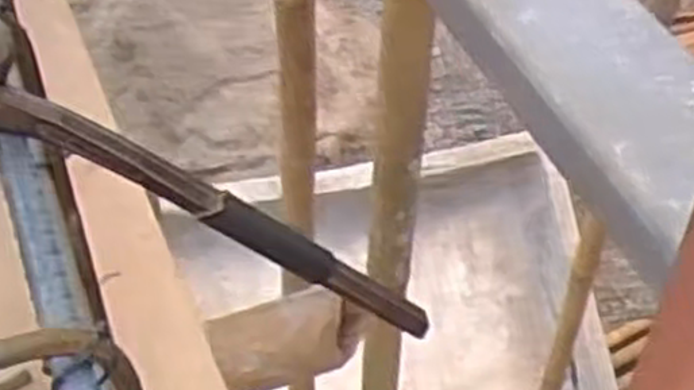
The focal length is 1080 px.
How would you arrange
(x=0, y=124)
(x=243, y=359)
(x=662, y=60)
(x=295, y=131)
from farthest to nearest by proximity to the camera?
(x=295, y=131) → (x=243, y=359) → (x=662, y=60) → (x=0, y=124)

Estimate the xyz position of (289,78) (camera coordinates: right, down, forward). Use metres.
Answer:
(-0.109, -0.220, 2.051)

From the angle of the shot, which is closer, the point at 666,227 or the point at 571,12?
the point at 666,227

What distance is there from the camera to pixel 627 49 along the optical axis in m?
0.582

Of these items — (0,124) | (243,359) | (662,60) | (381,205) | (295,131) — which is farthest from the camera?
(295,131)

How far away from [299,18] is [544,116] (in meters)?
1.417

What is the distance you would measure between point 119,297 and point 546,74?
0.265 meters

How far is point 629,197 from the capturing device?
0.508m

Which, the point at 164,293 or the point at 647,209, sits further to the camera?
the point at 164,293

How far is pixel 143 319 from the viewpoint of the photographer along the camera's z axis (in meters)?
0.603

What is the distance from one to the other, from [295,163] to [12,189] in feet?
6.705

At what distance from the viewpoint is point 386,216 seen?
157.3 cm

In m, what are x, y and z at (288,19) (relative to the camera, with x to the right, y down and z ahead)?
(-0.104, -0.311, 1.916)

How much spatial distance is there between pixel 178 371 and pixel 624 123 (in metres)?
0.268

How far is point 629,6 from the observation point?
23.68 inches

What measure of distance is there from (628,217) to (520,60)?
0.115 meters

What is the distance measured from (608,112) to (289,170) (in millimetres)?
1834

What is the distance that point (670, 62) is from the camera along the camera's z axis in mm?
573

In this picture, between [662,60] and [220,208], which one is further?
[662,60]

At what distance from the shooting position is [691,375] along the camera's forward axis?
0.872 feet

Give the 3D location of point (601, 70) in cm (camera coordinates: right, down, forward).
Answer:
(13.4, -6.5, 56.7)

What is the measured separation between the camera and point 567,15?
1.954 ft

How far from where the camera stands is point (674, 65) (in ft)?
1.878
